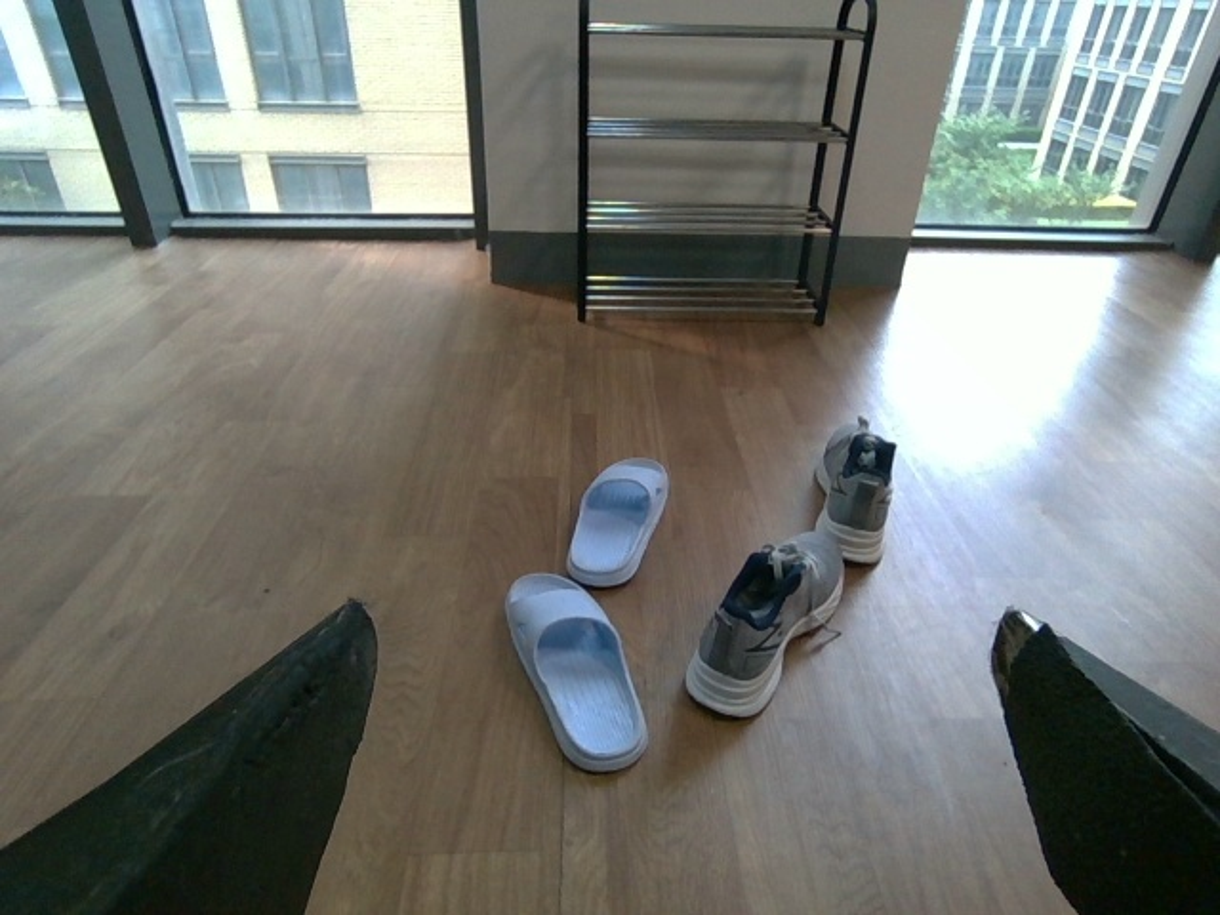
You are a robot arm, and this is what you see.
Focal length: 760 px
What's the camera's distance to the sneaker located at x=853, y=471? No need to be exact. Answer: About 871 mm
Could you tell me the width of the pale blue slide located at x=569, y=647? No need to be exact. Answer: About 91 mm
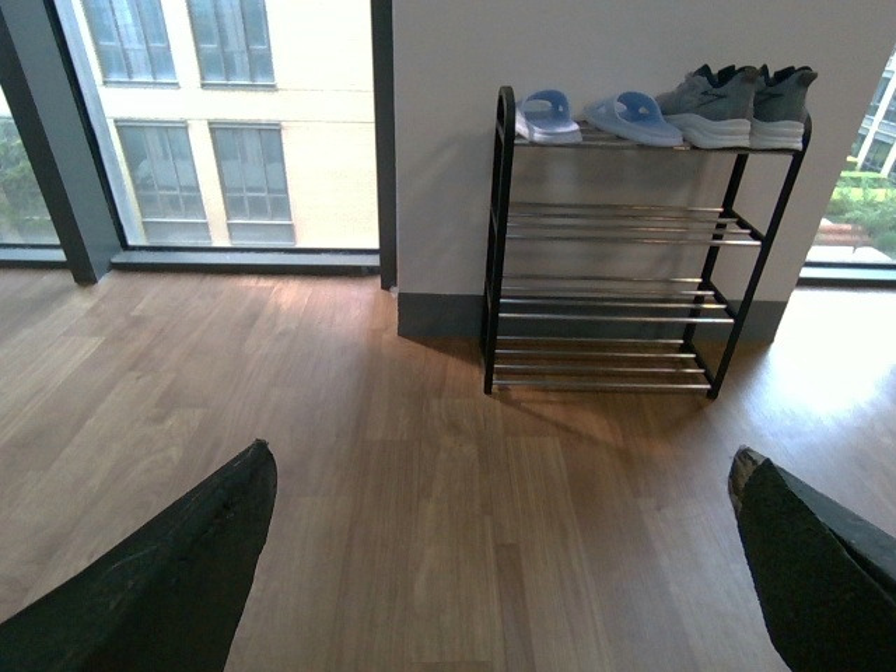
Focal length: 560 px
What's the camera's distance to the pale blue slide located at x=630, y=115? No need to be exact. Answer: About 935 mm
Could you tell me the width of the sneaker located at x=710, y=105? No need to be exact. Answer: About 148 mm
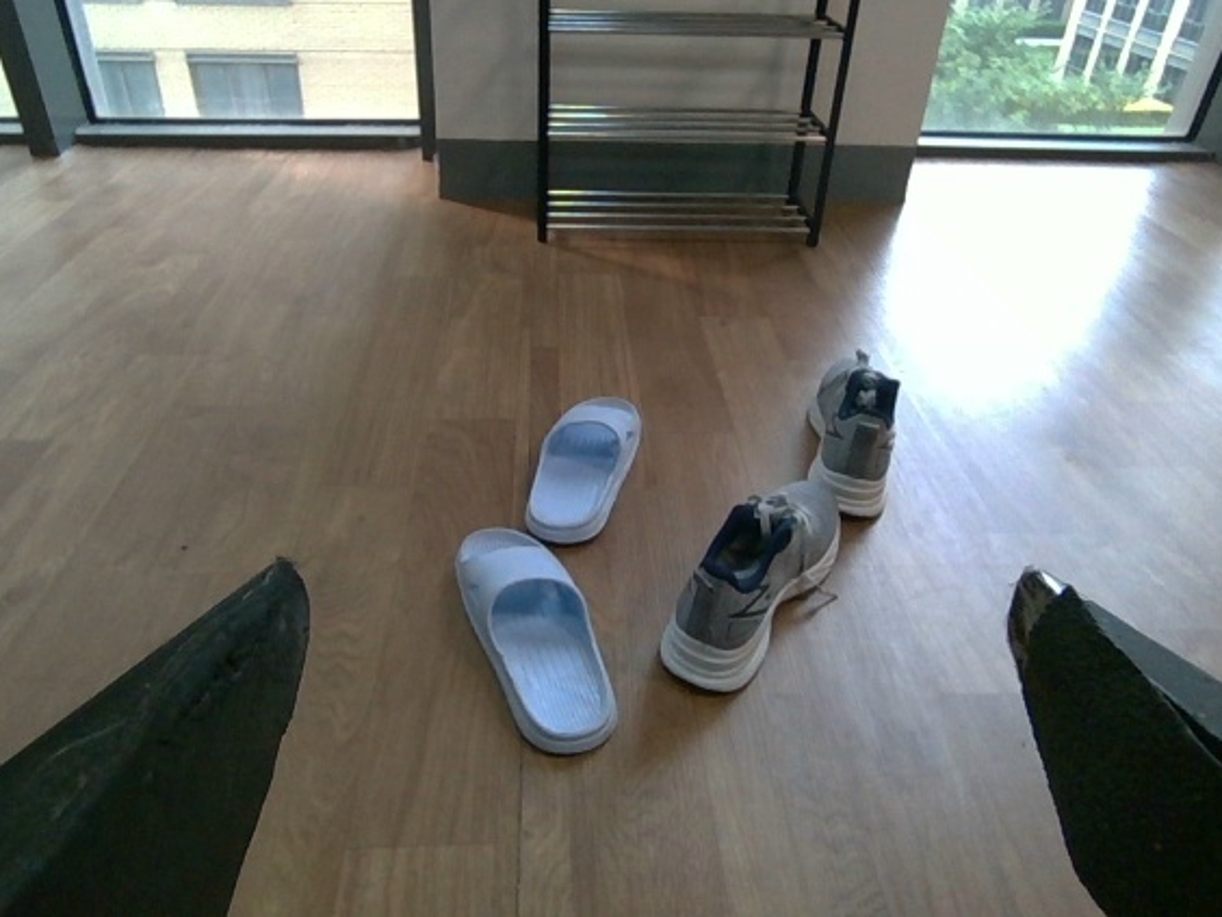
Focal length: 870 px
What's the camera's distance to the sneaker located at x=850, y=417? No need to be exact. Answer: About 884 mm
